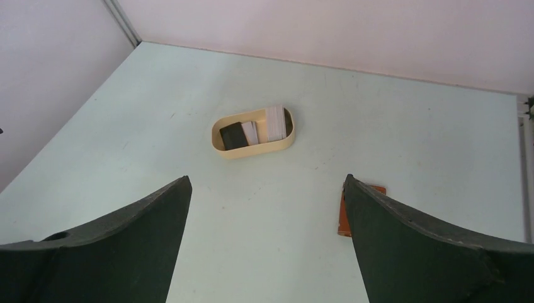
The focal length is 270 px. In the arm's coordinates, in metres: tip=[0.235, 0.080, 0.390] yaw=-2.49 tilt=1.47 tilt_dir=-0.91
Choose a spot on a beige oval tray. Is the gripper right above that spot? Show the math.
Beige oval tray: at (266, 146)
Where the gripper would land: (304, 281)
Gap right in the picture: about -0.061 m
Gap up in the picture: about 0.263 m
Picture right, in the arm's axes = (cos(yaw), sin(yaw)) = (cos(-2.49), sin(-2.49)) = (-0.795, -0.606)
Picture up, in the arm's axes = (-sin(yaw), cos(yaw)) = (0.606, -0.795)
Move = gap right * picture right + gap up * picture up = -0.061 * (-0.795, -0.606) + 0.263 * (0.606, -0.795) = (0.208, -0.172) m
New position = tip + move = (0.235, 0.080) + (0.208, -0.172) = (0.443, -0.092) m
Length of the move = sqrt(0.208^2 + (-0.172)^2) = 0.270 m
Lined up (within 0.02 m)? 0.270 >= 0.02, so no
